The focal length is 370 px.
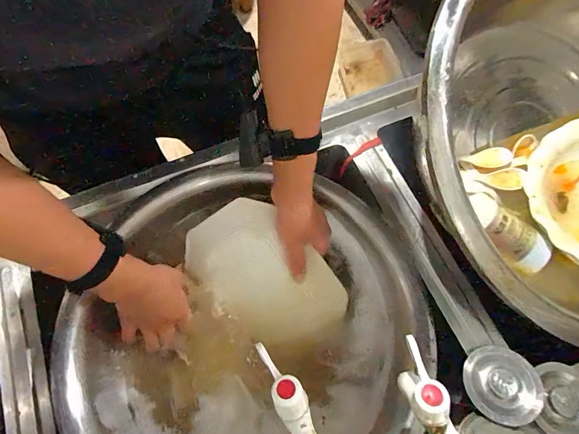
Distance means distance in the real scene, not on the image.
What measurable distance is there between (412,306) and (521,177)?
29.6 cm

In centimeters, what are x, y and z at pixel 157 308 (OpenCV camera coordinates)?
(-18.9, 13.0, 51.5)

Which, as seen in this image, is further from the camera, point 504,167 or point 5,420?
point 504,167

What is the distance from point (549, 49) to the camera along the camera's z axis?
703 millimetres

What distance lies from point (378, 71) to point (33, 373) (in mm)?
1586

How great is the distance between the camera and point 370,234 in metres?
0.545

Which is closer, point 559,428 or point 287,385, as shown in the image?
point 287,385

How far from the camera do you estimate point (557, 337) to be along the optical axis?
1.518 ft

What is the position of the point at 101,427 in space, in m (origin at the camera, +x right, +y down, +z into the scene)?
(-0.226, 0.252, 0.434)

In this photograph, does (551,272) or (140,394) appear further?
(551,272)

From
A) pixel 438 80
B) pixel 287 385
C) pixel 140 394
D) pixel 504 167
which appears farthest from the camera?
pixel 504 167

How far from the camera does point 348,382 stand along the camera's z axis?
0.524 metres

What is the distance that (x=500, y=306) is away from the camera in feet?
1.607

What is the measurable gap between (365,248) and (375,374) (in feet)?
0.573

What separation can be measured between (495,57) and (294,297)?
26.89 inches

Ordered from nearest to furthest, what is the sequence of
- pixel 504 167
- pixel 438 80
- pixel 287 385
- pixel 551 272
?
pixel 287 385, pixel 438 80, pixel 551 272, pixel 504 167

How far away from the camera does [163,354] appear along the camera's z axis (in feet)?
1.714

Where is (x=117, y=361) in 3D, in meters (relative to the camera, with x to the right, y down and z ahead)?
(-0.244, 0.205, 0.510)

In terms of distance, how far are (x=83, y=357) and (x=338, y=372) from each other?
0.342 metres

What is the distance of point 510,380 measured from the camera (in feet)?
1.485

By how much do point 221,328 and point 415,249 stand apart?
0.301 m

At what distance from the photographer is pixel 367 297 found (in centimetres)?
54.9

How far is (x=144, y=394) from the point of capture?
1.663 ft
